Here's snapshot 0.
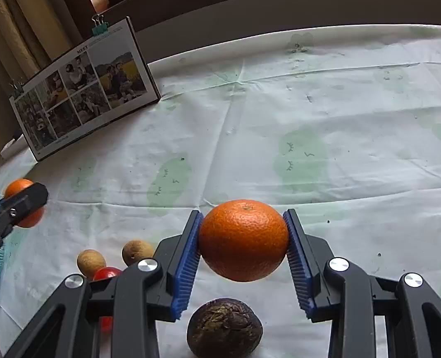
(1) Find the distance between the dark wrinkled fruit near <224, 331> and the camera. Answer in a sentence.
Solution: Along the camera's viewing axis, the dark wrinkled fruit near <224, 331> is 11.8 cm out.
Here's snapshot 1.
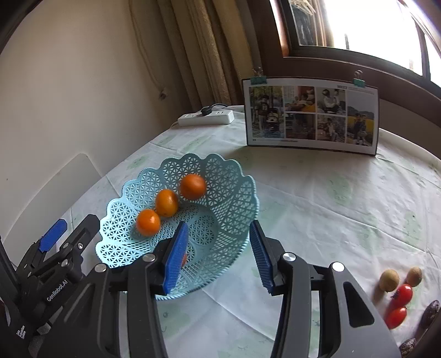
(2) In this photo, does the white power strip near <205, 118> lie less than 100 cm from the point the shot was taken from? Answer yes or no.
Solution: yes
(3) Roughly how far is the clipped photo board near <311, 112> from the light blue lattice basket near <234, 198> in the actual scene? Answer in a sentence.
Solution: As the crow flies, the clipped photo board near <311, 112> to the light blue lattice basket near <234, 198> is 22.6 cm.
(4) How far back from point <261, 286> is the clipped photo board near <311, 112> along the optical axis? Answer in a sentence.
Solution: In this image, the clipped photo board near <311, 112> is behind point <261, 286> by roughly 12.2 cm.
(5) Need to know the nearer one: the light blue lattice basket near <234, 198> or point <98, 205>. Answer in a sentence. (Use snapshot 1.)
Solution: Looking at the light blue lattice basket near <234, 198> and point <98, 205>, what sits nearer the lens is the light blue lattice basket near <234, 198>.
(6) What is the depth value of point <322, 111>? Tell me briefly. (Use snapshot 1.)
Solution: Point <322, 111> sits 26.0 cm from the camera.
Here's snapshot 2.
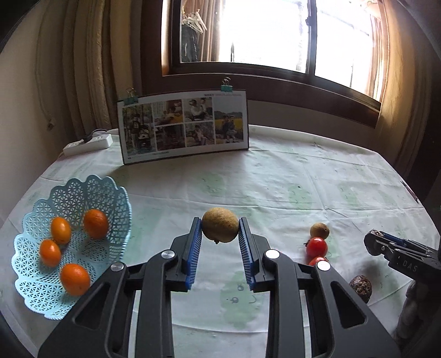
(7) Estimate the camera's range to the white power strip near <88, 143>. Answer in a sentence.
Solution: Measured from the camera, the white power strip near <88, 143> is 38.4 cm away.
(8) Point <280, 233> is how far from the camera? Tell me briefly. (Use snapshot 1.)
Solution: Point <280, 233> lies at roughly 19.2 cm from the camera.
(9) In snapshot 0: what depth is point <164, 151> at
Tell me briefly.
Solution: The camera sees point <164, 151> at a depth of 27.6 cm.
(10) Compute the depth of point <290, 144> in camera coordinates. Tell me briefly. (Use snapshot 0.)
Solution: The camera is separated from point <290, 144> by 21.7 cm.
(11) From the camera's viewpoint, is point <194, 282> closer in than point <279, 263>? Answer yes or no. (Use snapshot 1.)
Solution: no
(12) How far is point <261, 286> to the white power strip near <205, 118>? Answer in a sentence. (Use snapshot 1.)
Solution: The segment joining point <261, 286> and the white power strip near <205, 118> has a length of 46.1 cm.
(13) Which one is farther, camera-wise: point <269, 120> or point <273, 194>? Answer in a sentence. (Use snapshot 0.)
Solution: Out of point <269, 120> and point <273, 194>, the one further from the camera is point <269, 120>.
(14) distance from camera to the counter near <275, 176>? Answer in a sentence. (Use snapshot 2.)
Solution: From where the picture was taken, the counter near <275, 176> is about 31.3 cm away.
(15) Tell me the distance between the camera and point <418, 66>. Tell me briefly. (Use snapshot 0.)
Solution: Measured from the camera, point <418, 66> is 21.9 cm away.
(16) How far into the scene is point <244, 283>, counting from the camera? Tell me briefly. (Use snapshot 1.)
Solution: The scene depth at point <244, 283> is 15.6 cm.
